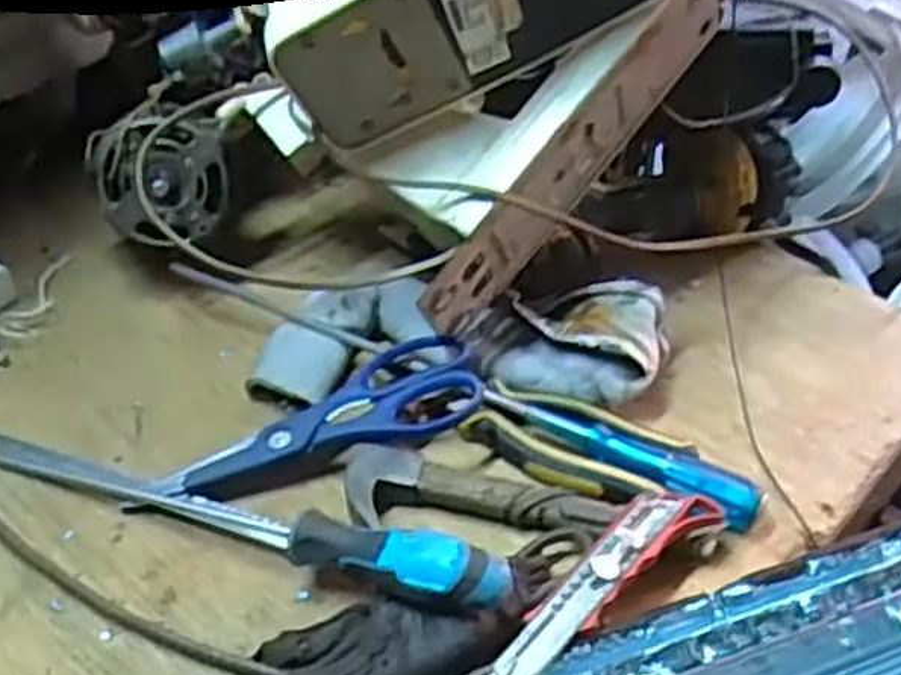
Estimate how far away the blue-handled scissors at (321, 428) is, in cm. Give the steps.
Opposite edges: (162, 491), (460, 343)
Real size across the line of sight ≈ 18.3 cm
Apparent size = √((460 − 162)² + (491 − 343)²) = 333 px
Focal length ≈ 1030 px
Distance = focal length × real size / apparent size = 1030 × 18.3 / 333 = 56.6 cm
